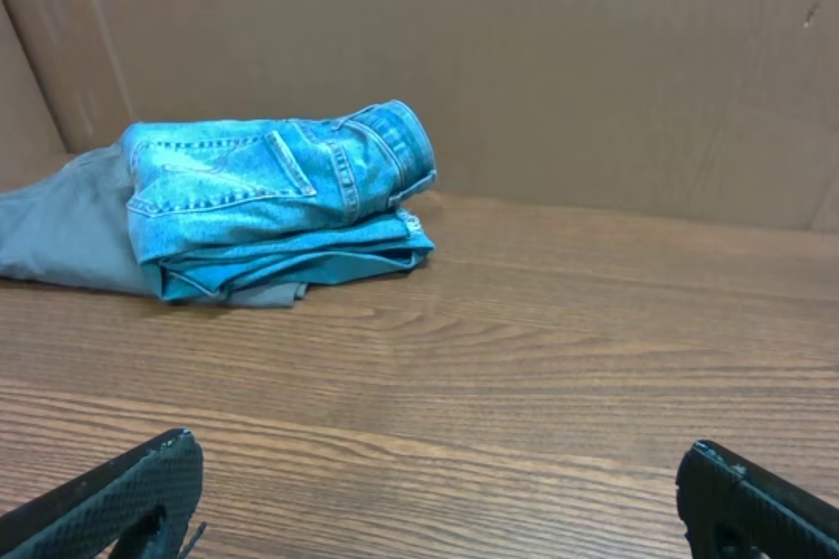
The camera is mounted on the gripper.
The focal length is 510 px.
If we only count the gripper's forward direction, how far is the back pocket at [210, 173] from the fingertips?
Around 33.0 centimeters to go.
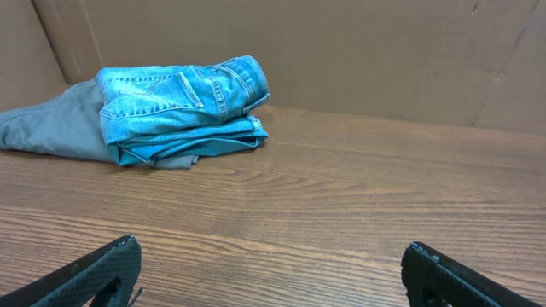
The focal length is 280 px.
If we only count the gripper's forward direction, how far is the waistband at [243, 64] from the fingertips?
Around 37.6 centimeters to go.
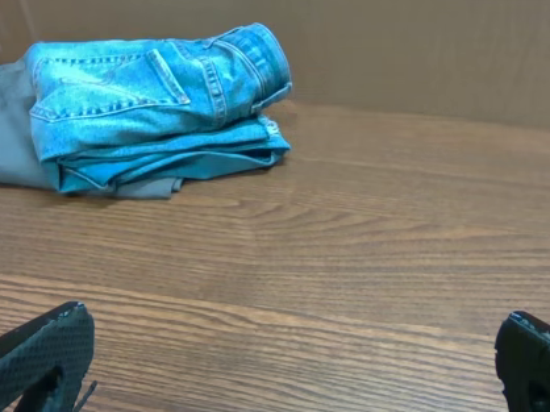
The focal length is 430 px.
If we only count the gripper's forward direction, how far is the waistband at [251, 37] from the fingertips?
Around 37.6 centimeters to go.
